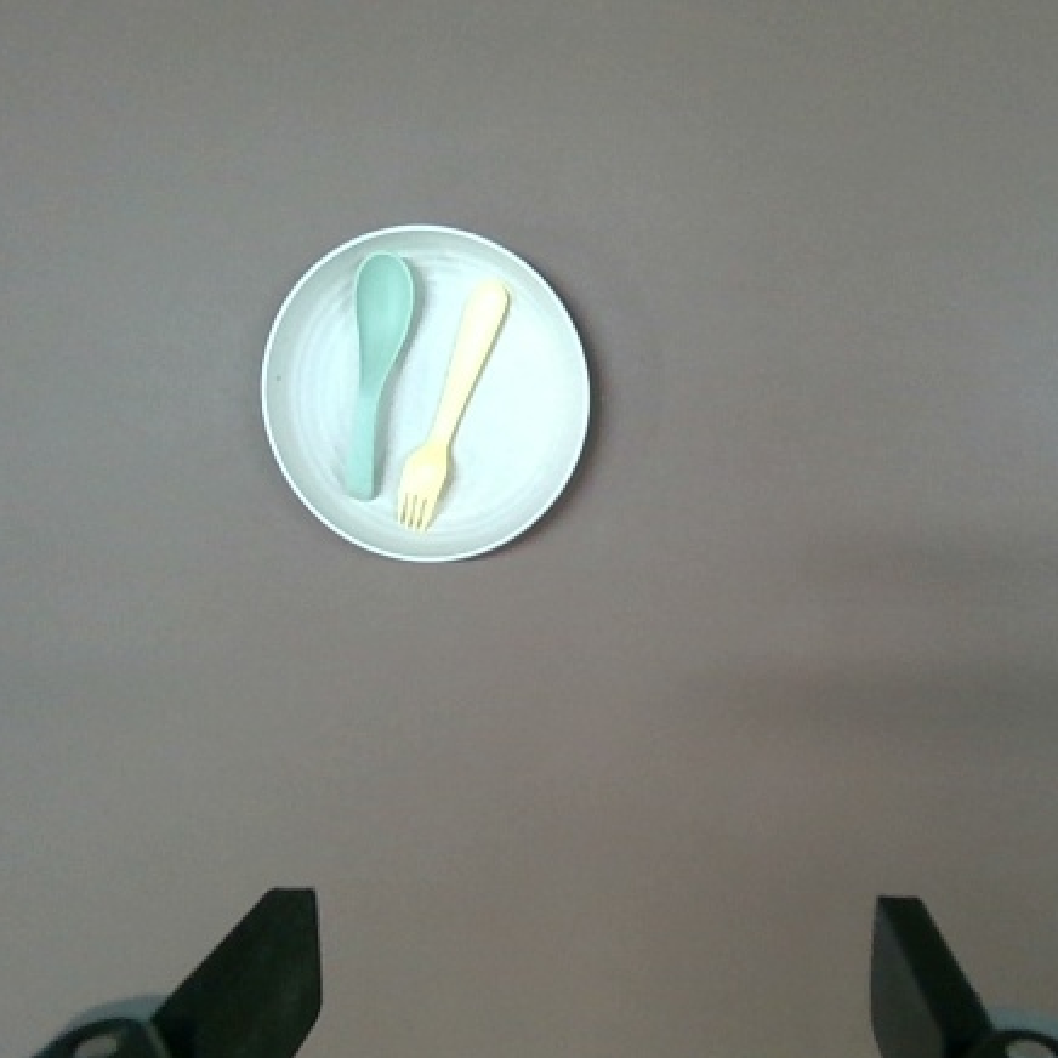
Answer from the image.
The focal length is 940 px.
<question>Estimate the camera's range to the plate at (518,447). [centimeters] Number only.</question>
<answer>58.8</answer>
<question>teleop here, will the plate at (518,447) fit between the pads at 10 centimetres open? Reply YES or NO.</question>
<answer>NO</answer>
<question>What depth does the camera see the spoon at, in centimeters? Number only.</question>
<answer>56.2</answer>
